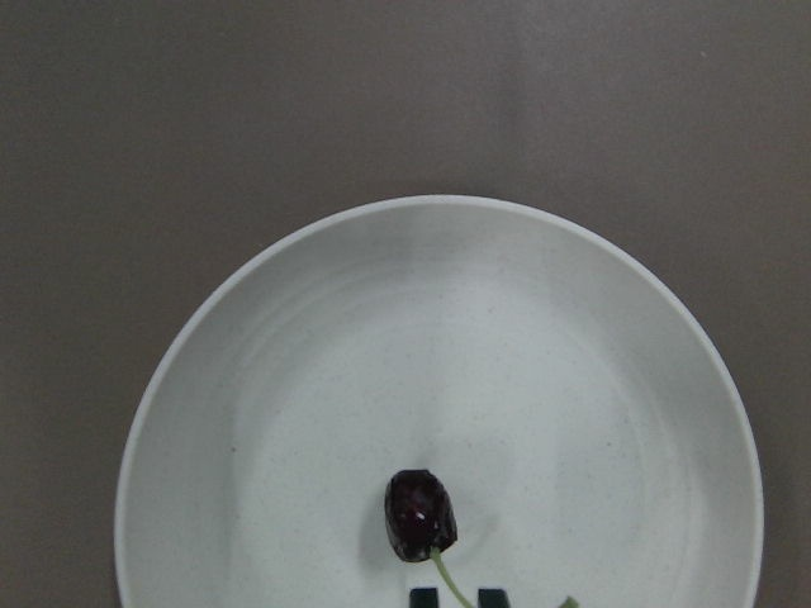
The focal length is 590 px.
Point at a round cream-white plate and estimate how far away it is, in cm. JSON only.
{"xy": [317, 355], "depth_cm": 21.8}
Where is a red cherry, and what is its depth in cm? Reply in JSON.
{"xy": [421, 513], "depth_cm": 19.9}
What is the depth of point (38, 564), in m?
0.222
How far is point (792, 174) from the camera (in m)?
0.235
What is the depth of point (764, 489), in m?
0.233
